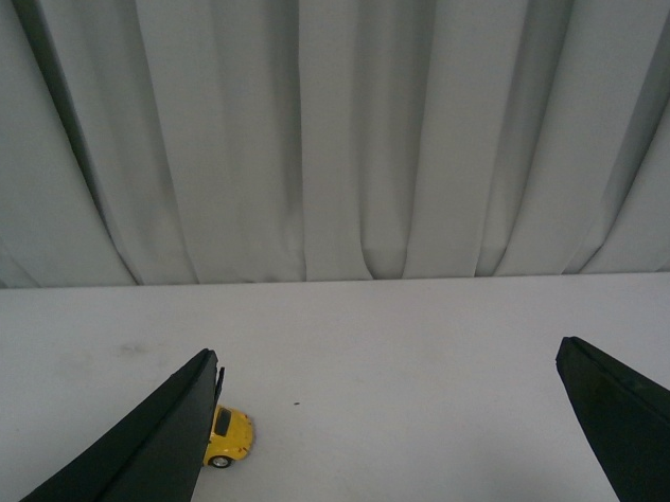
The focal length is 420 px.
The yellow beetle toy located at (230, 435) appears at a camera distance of 0.325 m.
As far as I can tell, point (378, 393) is 0.399 m from the camera.
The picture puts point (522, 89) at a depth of 0.403 m.
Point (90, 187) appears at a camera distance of 0.471 m.
